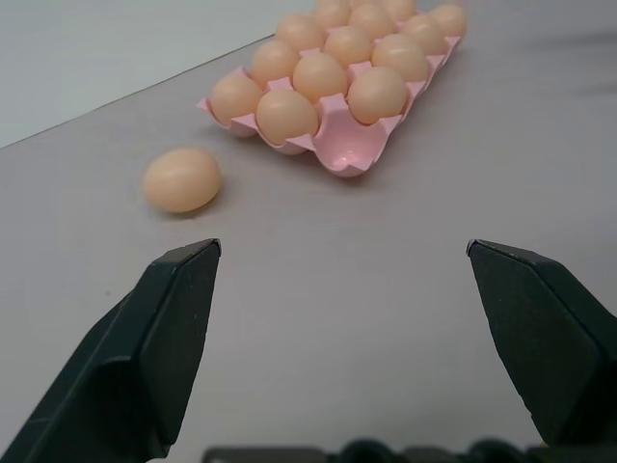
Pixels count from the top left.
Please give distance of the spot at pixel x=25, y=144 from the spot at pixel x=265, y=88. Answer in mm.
187 mm

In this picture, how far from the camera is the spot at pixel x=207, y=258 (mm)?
90 mm

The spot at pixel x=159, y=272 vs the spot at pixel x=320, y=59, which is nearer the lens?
the spot at pixel x=159, y=272

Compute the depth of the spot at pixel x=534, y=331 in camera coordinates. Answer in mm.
75 mm

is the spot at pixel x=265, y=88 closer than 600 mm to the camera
yep

